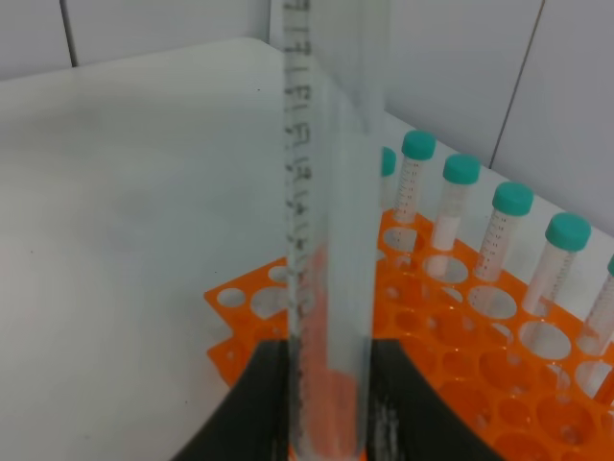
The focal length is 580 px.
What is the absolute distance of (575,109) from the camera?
505 mm

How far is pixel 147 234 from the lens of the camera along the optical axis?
45.3 centimetres

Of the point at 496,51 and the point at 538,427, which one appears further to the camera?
the point at 496,51

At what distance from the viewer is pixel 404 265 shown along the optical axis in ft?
1.27

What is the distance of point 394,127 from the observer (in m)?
0.64

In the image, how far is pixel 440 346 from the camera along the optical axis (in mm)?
327

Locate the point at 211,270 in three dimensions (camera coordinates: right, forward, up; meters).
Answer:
(-0.069, 0.428, -0.027)

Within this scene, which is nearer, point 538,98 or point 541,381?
point 541,381

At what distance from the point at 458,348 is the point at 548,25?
0.32 metres

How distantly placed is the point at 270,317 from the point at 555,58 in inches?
14.04

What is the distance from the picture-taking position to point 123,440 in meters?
0.32

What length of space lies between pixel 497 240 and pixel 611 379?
95mm

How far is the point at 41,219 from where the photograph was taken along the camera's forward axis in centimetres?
45.7

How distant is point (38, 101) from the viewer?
607mm

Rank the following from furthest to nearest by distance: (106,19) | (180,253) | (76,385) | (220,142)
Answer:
1. (106,19)
2. (220,142)
3. (180,253)
4. (76,385)

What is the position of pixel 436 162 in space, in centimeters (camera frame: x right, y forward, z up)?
(13.4, 58.8, 7.3)

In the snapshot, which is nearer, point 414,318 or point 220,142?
point 414,318

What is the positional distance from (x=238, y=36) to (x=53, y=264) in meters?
0.48

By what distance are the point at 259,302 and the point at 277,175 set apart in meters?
0.21

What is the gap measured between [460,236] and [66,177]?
34.2 cm

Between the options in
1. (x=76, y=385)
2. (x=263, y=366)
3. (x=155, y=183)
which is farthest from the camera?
(x=155, y=183)

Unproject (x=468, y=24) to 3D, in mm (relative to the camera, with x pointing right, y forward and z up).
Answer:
(157, 562, 202)

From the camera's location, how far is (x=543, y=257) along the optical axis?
0.32 metres
